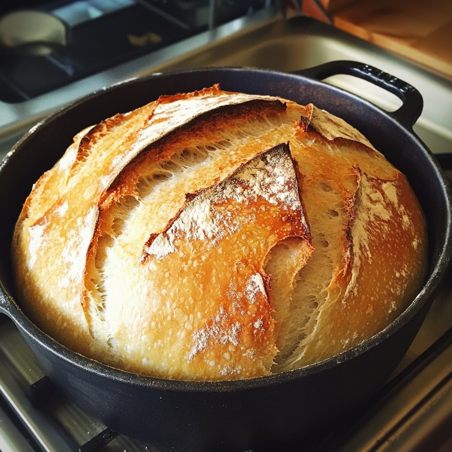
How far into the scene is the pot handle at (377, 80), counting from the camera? 54.2 cm
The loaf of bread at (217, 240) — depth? 41.9 cm
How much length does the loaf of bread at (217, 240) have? 22.3 cm
